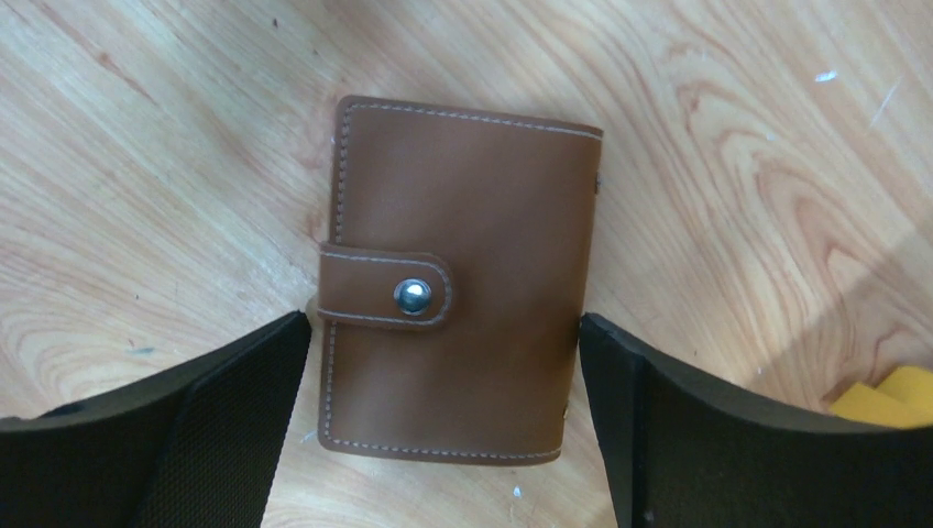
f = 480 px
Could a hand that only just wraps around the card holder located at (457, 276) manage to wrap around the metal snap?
Yes.
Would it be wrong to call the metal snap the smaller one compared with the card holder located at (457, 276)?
No.
